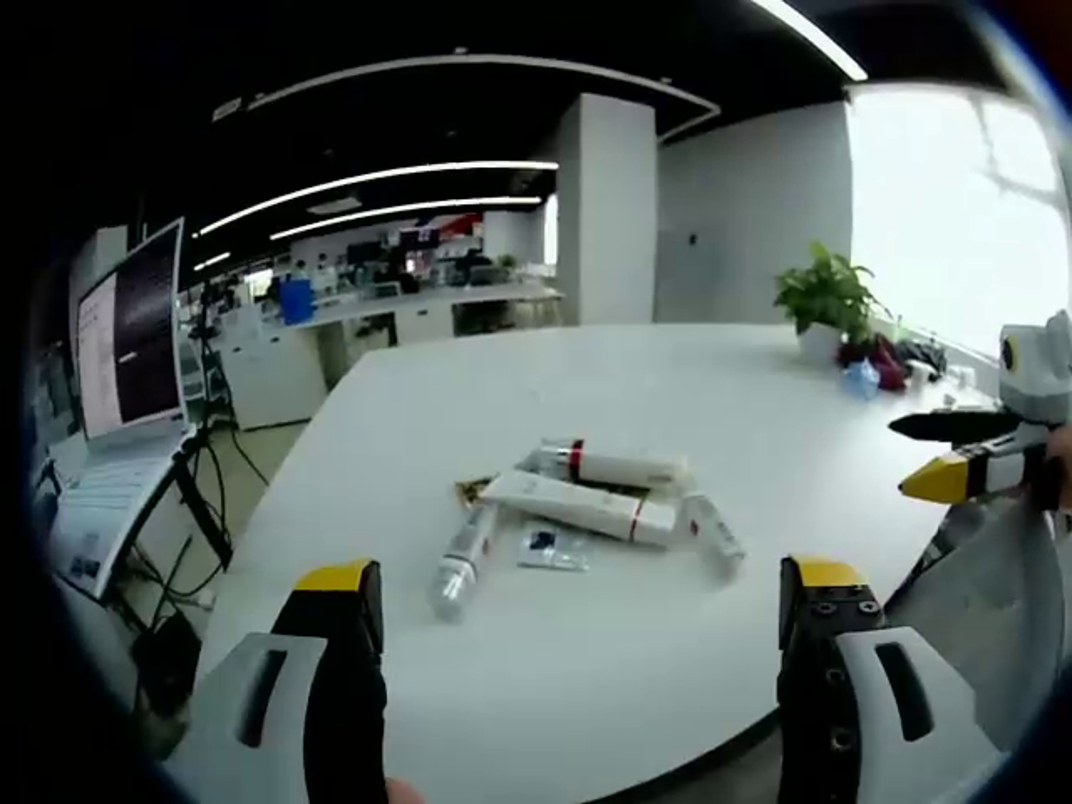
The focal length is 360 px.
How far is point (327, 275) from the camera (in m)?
4.032
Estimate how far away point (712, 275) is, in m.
2.869
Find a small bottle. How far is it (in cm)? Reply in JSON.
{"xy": [459, 565], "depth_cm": 25.2}
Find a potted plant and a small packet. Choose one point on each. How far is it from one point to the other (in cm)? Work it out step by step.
Potted plant: pixel (824, 297), depth ~ 77.2 cm
Small packet: pixel (553, 545), depth ~ 30.9 cm
Gap across the image ~ 85.6 cm
Depth gap = 77.2 - 30.9 = 46.3 cm
Straight-line distance = sqrt(gap across the image**2 + depth gap**2) = sqrt(85.6**2 + 46.3**2) = 97.3 cm
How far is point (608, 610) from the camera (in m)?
0.245
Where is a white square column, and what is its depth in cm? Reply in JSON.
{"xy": [605, 141], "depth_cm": 221.1}
